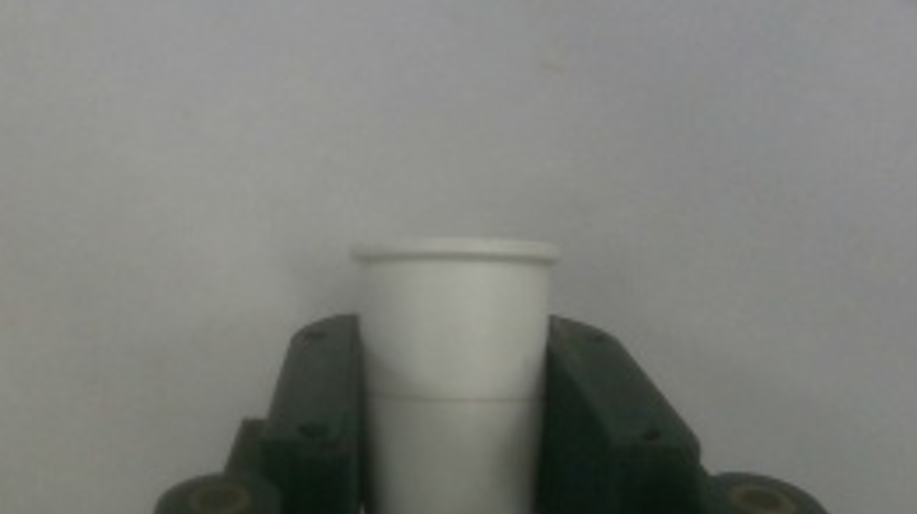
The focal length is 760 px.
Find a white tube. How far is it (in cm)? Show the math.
Position in the image: (449, 291)
Opposite edges: (372, 491), (530, 491)
Size in pixels = 530 - 372 = 158 px
True size ~ 1.6 cm
Depth = focal length * true size / size in pixels = 760 * 1.6 / 158 = 7.7 cm
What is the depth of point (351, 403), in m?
0.076
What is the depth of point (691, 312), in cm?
12.0
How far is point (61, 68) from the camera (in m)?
0.127
